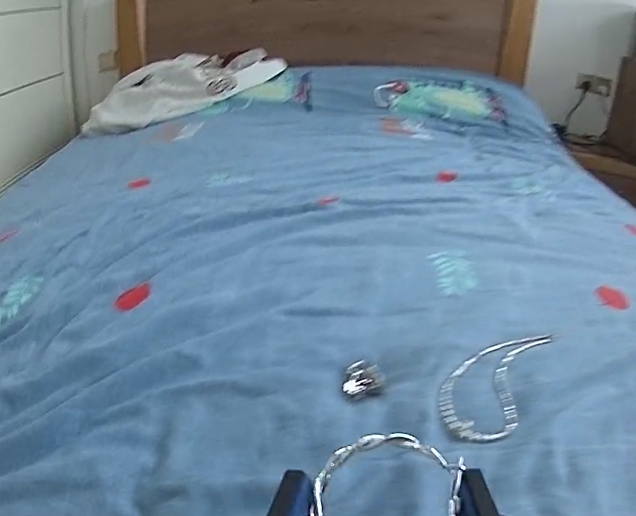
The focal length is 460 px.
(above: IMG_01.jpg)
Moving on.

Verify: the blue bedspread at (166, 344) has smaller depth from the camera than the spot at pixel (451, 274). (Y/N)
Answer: Y
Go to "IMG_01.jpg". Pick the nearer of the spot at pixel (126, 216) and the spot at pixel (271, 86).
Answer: The spot at pixel (126, 216)
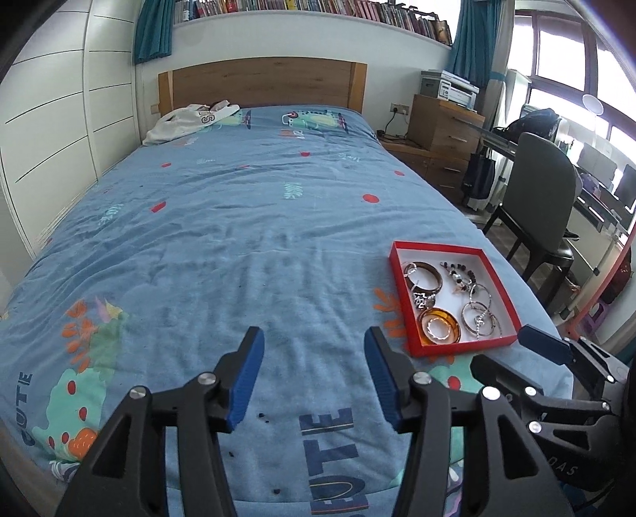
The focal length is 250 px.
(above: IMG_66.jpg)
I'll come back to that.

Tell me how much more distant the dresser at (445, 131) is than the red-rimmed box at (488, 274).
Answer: 102.8 centimeters
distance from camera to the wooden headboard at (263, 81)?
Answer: 134.6 centimeters
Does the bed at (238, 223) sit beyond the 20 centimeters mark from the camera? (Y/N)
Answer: Y
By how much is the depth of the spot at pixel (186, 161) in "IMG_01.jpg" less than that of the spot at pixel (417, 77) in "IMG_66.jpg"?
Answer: 54.2 centimeters
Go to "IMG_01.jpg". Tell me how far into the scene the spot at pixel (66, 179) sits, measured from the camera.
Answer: 87.4 centimeters
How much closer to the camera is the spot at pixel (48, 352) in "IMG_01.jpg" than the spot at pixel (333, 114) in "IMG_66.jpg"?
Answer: 89.5 centimeters
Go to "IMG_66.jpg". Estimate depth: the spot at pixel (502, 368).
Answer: 10.1 centimeters
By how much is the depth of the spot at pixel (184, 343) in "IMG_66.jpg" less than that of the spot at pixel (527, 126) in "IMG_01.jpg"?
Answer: 94.0 centimeters
